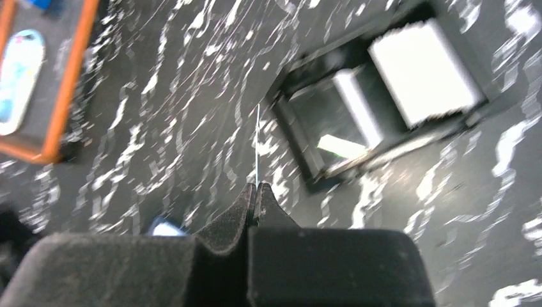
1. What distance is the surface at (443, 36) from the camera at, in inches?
The surface at (443, 36) sits about 9.5in away.
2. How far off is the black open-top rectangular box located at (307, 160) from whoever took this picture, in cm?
That's 32.0cm.
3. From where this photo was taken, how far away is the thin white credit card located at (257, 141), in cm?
I'd estimate 34.0cm.
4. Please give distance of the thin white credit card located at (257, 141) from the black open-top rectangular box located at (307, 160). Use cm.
I get 6.6cm.
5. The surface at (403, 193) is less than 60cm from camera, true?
yes
